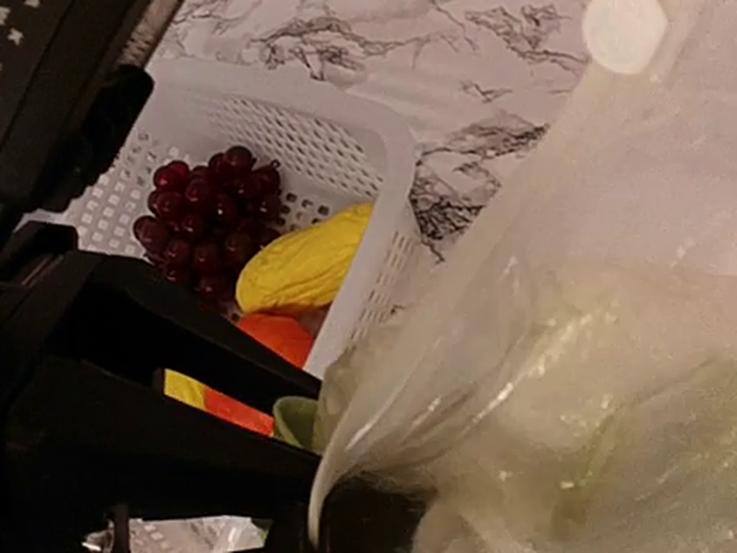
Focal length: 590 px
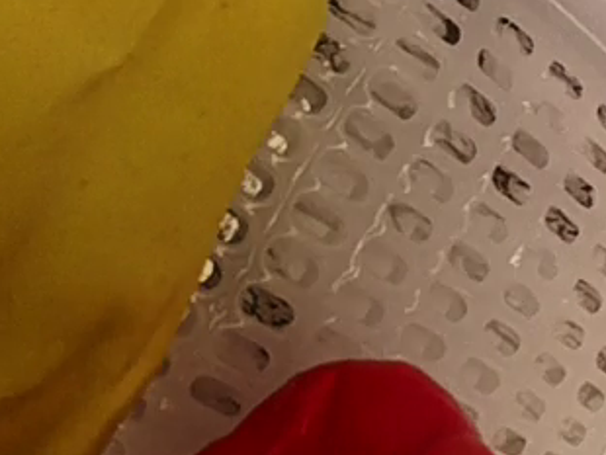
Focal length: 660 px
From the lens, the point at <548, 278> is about 0.140 metres away.
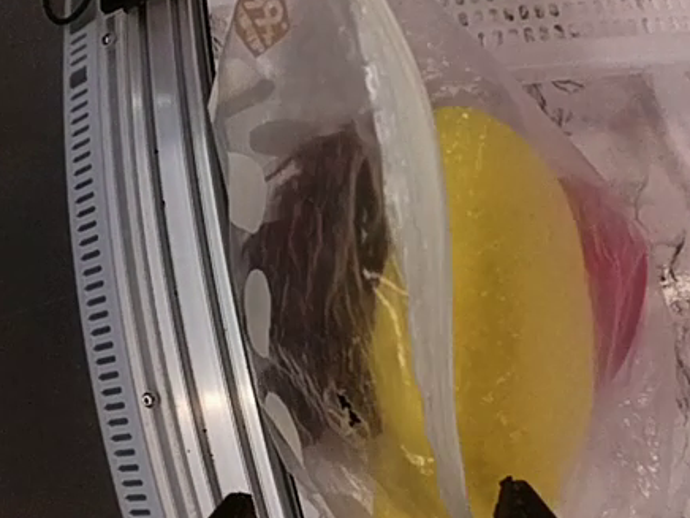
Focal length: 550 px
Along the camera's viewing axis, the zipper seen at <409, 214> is 0.097 metres out.
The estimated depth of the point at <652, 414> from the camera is 0.258 metres.
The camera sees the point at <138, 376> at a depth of 0.342 metres.
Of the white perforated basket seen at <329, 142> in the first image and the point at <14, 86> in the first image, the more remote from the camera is the white perforated basket seen at <329, 142> in the first image.
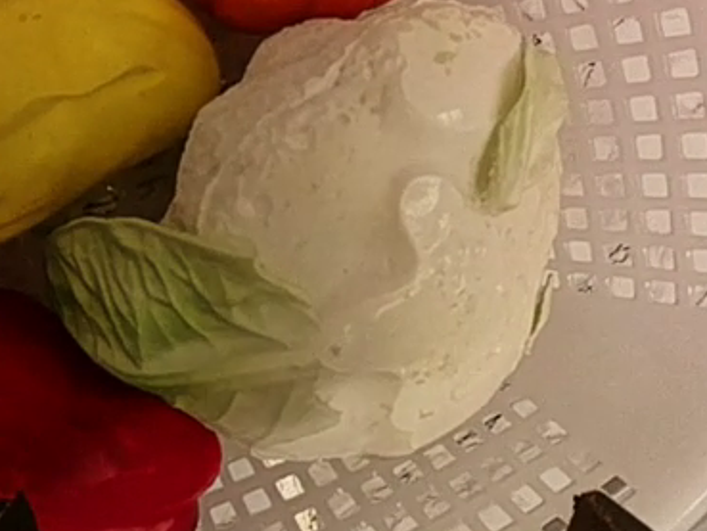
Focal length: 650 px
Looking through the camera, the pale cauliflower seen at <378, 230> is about 0.119 metres away.
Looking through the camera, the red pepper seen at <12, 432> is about 0.114 metres away.
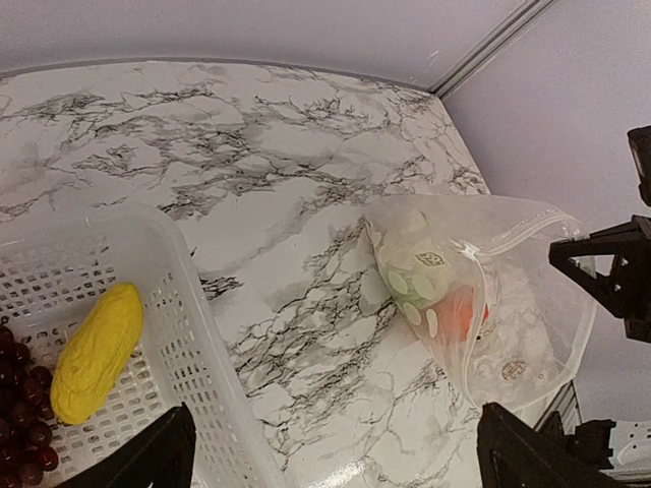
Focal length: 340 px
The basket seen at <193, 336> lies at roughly 0.205 metres from the camera.
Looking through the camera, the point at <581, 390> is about 0.579 metres away.
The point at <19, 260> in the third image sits 0.384 metres from the camera.
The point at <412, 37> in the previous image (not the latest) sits 0.115 metres from the camera.
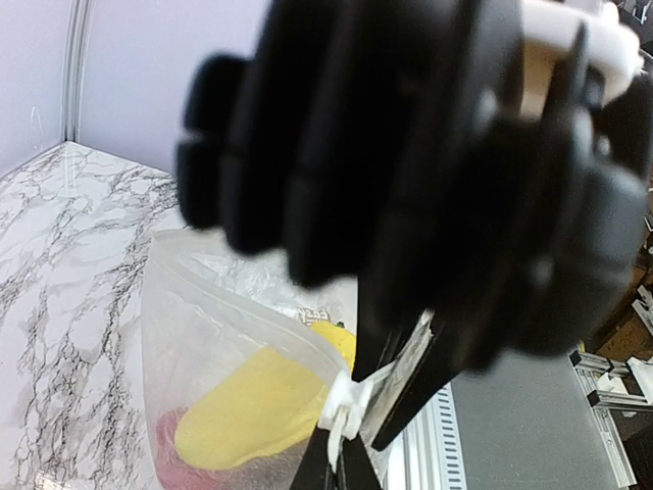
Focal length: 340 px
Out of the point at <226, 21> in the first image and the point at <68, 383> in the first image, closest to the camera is the point at <68, 383> in the first image.
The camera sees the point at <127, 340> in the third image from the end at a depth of 0.122 metres.
